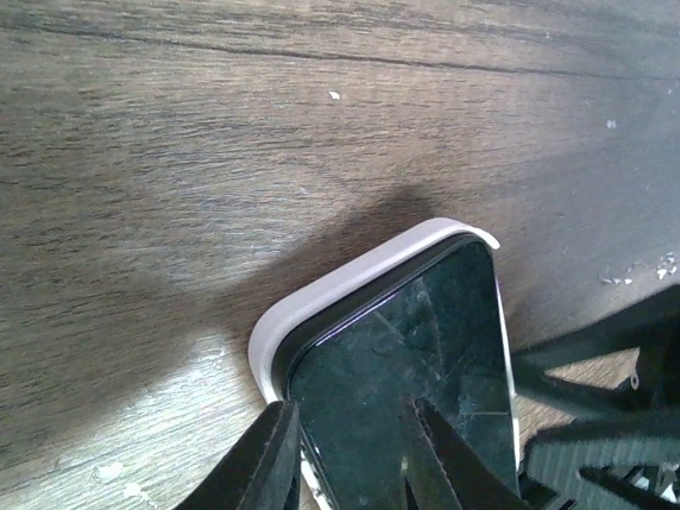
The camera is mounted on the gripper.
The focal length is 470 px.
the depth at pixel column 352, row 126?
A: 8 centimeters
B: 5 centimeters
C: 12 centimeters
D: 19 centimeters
C
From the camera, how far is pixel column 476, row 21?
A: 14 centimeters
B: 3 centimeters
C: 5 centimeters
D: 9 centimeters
A
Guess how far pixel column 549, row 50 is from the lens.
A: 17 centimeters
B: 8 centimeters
A
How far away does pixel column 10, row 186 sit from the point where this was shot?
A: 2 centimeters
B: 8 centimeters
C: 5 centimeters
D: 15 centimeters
B
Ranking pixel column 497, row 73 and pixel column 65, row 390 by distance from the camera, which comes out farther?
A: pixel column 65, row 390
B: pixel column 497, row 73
B
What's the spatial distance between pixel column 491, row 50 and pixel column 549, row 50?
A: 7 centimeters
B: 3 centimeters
B
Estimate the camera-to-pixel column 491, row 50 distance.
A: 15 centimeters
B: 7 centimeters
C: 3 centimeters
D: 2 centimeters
A
